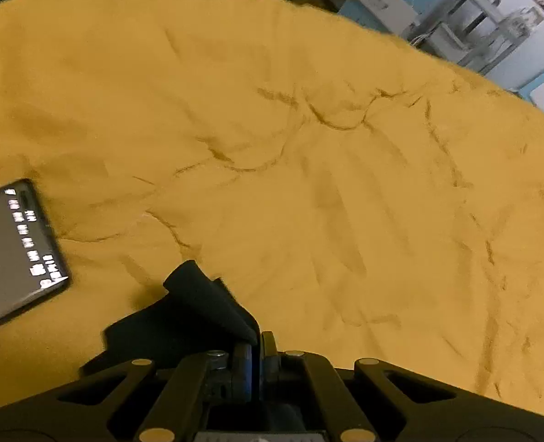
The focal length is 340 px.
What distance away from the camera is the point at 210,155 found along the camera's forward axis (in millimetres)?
228

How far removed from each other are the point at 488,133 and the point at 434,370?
0.383 metres

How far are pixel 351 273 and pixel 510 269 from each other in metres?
0.283

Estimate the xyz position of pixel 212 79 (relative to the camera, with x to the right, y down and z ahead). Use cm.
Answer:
(-4.3, -10.8, 24.0)

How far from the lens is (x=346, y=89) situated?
30.6 centimetres

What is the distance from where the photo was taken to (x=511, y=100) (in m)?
0.586

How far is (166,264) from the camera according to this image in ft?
0.625

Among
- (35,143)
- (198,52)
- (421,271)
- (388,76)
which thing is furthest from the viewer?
(388,76)

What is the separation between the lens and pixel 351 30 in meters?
0.331

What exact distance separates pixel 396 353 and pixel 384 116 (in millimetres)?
228

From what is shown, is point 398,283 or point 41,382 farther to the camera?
point 398,283

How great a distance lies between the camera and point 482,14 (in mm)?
1085

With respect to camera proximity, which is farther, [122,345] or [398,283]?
[398,283]

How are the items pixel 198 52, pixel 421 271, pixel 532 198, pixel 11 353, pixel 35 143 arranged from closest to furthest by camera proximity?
pixel 11 353 → pixel 35 143 → pixel 198 52 → pixel 421 271 → pixel 532 198

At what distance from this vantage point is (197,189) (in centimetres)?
21.7

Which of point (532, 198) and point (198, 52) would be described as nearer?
point (198, 52)

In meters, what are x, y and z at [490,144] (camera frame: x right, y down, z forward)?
(0.328, -0.122, 0.434)

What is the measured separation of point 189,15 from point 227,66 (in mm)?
57

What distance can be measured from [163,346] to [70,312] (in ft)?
0.188

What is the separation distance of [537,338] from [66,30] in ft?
2.081

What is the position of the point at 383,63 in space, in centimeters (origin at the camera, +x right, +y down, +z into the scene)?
(12.5, -17.8, 34.3)

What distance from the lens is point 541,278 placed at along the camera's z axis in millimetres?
430

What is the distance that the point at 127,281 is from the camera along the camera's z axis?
17.6 centimetres
